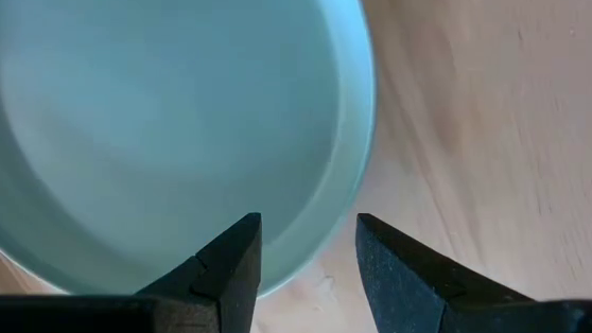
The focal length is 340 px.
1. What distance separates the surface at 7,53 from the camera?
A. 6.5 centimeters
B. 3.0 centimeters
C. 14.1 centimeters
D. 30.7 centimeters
C. 14.1 centimeters
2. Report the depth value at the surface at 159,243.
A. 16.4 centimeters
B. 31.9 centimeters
A. 16.4 centimeters
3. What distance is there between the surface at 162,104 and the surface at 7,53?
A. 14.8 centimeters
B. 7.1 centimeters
B. 7.1 centimeters
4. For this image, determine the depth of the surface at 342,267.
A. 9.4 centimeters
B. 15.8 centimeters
B. 15.8 centimeters
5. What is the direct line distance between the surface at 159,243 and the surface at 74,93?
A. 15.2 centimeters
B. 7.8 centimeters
B. 7.8 centimeters
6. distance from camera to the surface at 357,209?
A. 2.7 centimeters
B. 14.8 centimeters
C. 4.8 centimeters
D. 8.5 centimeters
B. 14.8 centimeters
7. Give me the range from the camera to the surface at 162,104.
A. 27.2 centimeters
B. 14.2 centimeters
B. 14.2 centimeters
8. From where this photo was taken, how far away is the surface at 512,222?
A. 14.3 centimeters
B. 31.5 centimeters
A. 14.3 centimeters
